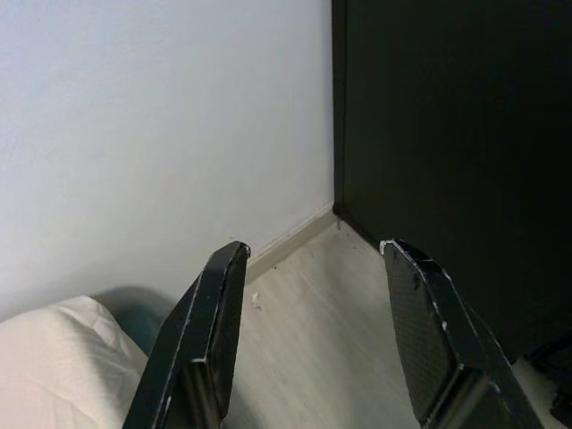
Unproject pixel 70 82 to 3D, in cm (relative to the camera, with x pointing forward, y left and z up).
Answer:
(37.4, 22.7, 13.4)

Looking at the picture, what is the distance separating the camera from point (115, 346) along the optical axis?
484 millimetres

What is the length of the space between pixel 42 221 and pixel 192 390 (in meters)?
0.485

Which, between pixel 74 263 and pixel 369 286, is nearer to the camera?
pixel 74 263

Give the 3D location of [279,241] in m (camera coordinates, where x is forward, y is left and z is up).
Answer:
(0.846, 0.028, -0.064)

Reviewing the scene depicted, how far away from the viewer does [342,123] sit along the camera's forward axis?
2.165 feet

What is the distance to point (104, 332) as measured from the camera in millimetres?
486

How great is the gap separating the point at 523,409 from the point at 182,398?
0.057 metres

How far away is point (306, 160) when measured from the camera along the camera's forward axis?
0.711m

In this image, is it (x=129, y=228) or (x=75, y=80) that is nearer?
(x=75, y=80)

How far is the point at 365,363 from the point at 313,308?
157 millimetres

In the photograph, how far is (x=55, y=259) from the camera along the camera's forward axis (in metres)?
0.505

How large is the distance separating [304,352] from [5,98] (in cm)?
66.1

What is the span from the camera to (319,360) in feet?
2.513

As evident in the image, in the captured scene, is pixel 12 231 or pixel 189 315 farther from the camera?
pixel 12 231

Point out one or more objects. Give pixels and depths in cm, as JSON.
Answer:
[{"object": "pale wood floor", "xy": [304, 296], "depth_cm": 84.8}]

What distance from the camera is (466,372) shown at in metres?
0.065

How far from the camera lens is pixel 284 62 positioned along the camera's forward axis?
51.9 cm
